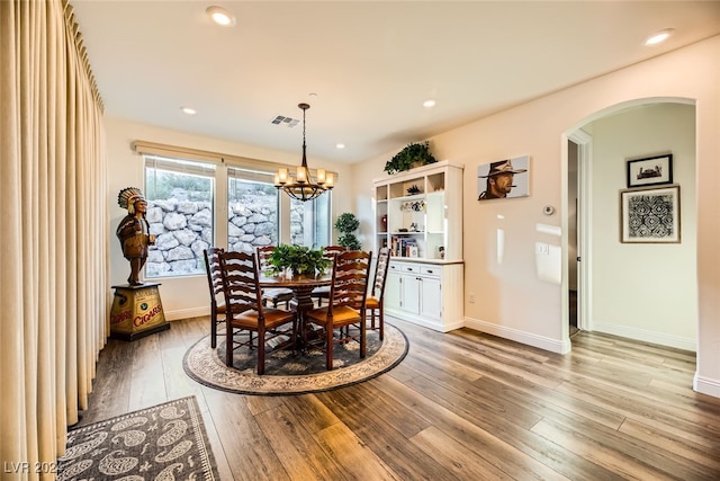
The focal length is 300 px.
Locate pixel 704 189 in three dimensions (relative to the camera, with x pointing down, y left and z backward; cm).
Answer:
(-39, -267, -229)

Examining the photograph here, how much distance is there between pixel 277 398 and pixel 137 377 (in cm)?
129

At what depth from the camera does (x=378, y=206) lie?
198 inches

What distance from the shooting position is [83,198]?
223 cm

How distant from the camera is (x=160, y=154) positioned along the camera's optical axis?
4.07m

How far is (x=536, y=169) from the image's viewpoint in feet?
10.7

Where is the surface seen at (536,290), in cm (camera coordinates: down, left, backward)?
(55, -194, -326)

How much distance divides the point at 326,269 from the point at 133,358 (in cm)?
208

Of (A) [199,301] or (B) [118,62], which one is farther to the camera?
(A) [199,301]

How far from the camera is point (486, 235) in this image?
12.3 feet

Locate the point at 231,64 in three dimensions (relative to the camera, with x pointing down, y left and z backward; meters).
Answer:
(-1.54, 1.13, -2.59)

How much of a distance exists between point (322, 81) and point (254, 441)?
2.95 meters

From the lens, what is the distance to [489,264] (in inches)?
146

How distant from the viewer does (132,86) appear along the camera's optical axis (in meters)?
2.96

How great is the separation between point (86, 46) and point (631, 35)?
13.8 feet

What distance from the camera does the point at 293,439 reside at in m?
1.76

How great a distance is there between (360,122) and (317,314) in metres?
2.51

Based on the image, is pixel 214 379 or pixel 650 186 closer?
pixel 214 379

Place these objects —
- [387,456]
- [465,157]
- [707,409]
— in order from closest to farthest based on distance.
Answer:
[387,456]
[707,409]
[465,157]

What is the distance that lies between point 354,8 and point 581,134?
3189mm

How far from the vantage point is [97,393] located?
2244 millimetres

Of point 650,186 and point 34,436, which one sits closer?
point 34,436

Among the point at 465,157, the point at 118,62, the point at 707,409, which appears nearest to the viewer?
the point at 707,409
